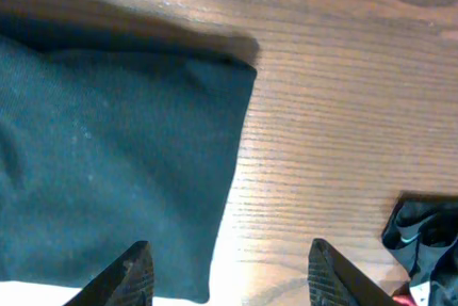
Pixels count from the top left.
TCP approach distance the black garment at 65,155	8.9 cm
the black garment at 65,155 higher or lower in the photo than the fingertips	higher
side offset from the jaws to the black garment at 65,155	8.6 cm to the left
